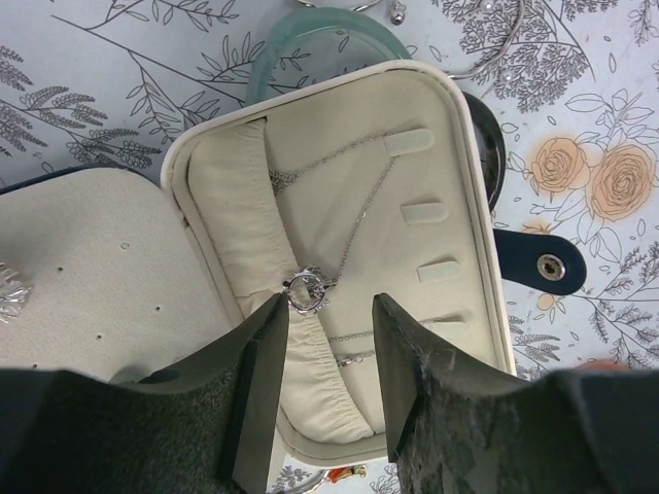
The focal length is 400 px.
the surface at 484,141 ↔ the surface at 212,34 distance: 12.0 centimeters.
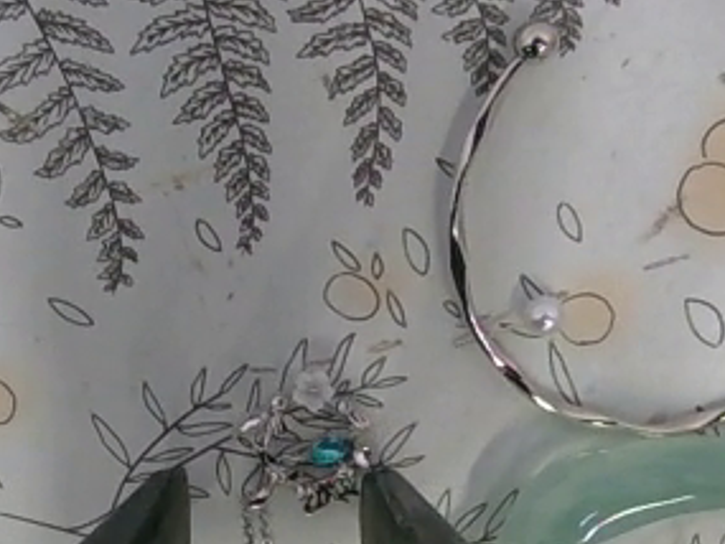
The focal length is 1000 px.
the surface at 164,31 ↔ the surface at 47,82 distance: 1.7 centimeters.
